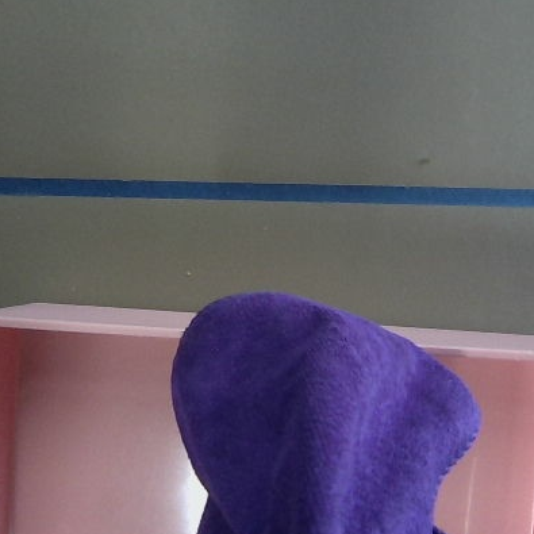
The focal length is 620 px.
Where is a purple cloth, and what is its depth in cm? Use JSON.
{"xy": [323, 426], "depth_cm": 16.6}
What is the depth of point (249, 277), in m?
0.357
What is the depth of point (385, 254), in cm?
35.8
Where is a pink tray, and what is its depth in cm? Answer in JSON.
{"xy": [46, 468], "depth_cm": 35.4}
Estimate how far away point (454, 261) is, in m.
0.358
